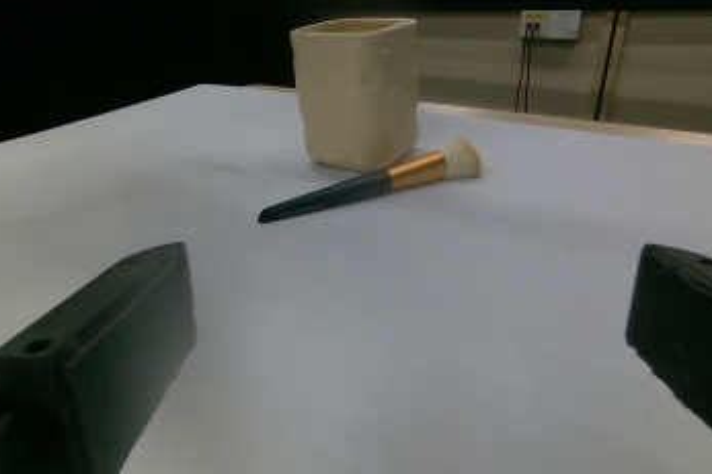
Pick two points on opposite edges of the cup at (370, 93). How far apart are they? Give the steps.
Physical span ≈ 9.7 cm
Edges: (298, 97), (417, 92)
Span in the image = √((417 − 298)² + (97 − 92)²) = 119 px
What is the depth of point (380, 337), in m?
0.207
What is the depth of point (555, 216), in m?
0.288
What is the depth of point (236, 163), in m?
0.405
